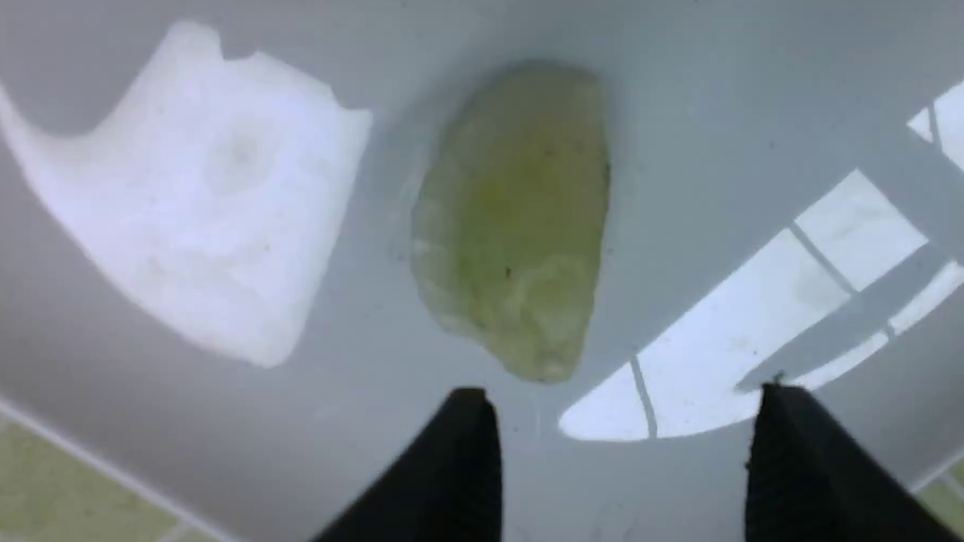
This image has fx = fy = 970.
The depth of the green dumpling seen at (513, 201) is 15.3 cm.
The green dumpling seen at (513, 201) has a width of 3.1 cm.
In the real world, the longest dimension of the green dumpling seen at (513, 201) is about 4.7 cm.
